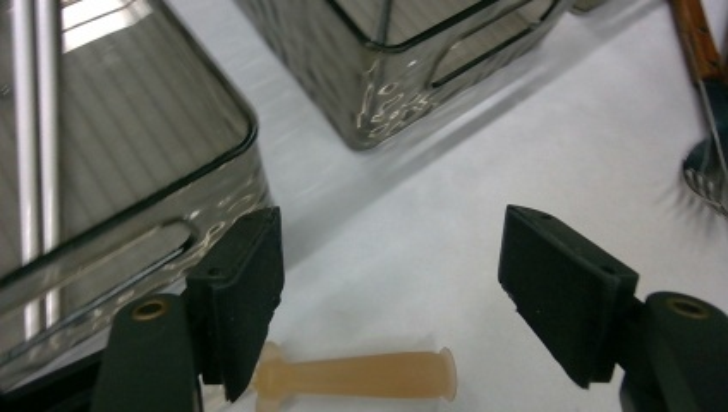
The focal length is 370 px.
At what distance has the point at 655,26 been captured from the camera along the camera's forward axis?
0.25m

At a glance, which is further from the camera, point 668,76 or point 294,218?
point 668,76

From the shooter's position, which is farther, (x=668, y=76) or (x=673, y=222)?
(x=668, y=76)

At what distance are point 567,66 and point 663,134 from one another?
0.07m

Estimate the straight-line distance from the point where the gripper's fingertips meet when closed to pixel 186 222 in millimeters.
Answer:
68

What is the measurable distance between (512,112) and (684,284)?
0.13 meters

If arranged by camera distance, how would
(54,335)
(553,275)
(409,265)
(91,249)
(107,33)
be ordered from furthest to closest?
(107,33)
(409,265)
(54,335)
(91,249)
(553,275)

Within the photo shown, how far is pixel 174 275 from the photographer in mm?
149

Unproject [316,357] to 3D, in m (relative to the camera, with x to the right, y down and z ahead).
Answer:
(-0.020, 0.065, 0.160)

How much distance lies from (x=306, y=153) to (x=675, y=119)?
0.22 m

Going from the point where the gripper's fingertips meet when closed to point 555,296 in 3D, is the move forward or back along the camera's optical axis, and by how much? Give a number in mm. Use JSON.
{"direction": "back", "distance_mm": 38}

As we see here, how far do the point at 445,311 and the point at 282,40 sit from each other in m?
0.15

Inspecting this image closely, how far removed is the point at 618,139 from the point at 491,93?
0.08 meters

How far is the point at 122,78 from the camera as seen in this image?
0.627ft

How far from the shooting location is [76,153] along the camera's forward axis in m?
0.17

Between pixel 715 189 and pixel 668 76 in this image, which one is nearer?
pixel 715 189

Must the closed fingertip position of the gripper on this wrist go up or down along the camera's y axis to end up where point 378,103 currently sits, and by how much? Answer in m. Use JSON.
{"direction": "up", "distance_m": 0.049}

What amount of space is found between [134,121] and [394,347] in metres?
0.17

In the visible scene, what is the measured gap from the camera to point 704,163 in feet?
0.70

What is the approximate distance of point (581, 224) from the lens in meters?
0.20

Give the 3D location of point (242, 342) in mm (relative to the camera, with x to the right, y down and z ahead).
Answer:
(-23, 26, 70)

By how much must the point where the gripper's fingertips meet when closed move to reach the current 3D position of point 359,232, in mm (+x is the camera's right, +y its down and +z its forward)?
(-11, 5, 67)

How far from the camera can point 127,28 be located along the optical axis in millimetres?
201

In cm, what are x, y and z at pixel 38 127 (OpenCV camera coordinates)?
(-15.3, -3.7, 17.4)

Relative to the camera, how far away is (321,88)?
17.8 centimetres

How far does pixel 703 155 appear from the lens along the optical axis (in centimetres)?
21.6

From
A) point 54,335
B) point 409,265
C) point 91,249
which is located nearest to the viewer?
point 91,249
